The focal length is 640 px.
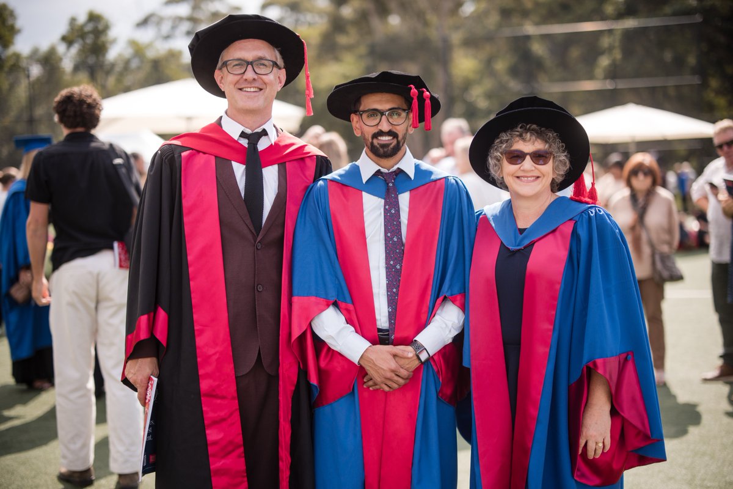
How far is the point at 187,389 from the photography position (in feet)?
9.06

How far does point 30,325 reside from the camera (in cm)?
570

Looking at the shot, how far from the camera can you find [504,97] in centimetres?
1972

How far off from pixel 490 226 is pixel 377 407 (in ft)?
2.96

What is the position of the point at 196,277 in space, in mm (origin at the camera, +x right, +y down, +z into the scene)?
(-727, 143, 2750)

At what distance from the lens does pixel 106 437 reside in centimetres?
466

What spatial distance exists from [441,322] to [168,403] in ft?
4.07

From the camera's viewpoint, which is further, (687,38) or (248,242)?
(687,38)

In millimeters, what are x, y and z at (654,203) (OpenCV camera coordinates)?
(2565, -367, 5707)

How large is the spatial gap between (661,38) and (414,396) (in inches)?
618

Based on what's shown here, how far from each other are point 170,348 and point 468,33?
26.9 metres

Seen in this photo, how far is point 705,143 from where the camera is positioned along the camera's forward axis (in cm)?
1484

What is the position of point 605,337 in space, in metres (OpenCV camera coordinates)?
(0.89, 0.35, 2.39)

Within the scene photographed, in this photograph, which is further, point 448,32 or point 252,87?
point 448,32

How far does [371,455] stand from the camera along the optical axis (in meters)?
2.68

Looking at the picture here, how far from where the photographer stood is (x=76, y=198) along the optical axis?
3.78m

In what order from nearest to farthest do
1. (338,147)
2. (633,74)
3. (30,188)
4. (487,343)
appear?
(487,343), (30,188), (338,147), (633,74)

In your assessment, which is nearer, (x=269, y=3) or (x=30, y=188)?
(x=30, y=188)

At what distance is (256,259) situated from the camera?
2.72 metres

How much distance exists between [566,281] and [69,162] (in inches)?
115

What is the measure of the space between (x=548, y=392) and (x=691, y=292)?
769 centimetres

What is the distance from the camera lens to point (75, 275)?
12.2ft

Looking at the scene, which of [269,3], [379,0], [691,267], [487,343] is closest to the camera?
[487,343]
